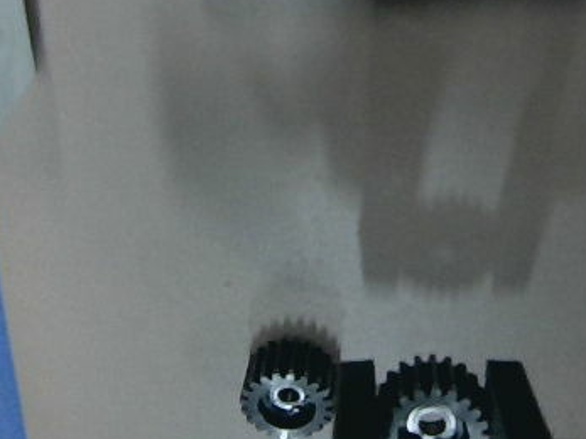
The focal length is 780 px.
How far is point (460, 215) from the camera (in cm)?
16.7
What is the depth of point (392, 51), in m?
0.15
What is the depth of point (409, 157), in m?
0.16
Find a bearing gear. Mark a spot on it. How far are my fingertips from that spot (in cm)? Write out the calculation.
Where the fingertips would meet: pixel (430, 408), depth ≈ 16.0 cm
Bearing gear: pixel (434, 402), depth ≈ 14.1 cm
Forward = object depth − fingertip depth = 14.1 − 16.0 = -1.9 cm
Right of the fingertips ≈ -0.1 cm
Down from the fingertips ≈ -0.8 cm
Total distance = √(forward² + right² + down²) = √((-1.9)² + (-0.1)² + (-0.8)²) = 2.1 cm
